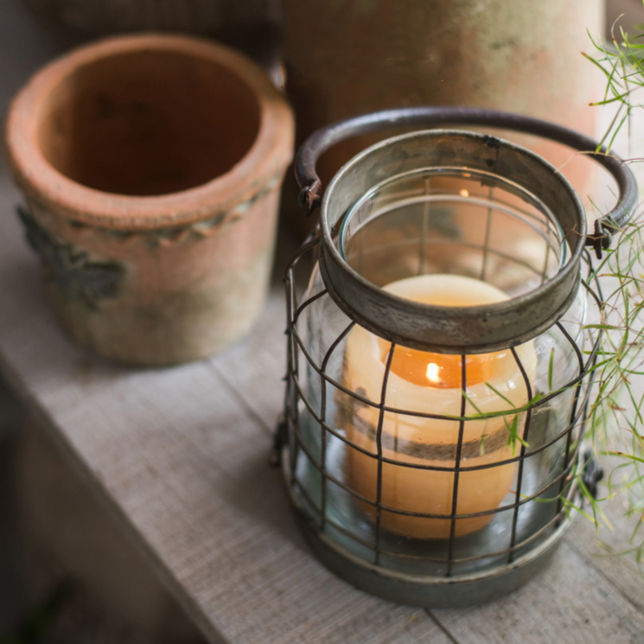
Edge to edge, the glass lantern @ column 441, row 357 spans five inches.
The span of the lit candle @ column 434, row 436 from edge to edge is three inches.
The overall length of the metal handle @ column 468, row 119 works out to five inches.
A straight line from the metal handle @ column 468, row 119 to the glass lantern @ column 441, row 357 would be four inches long.
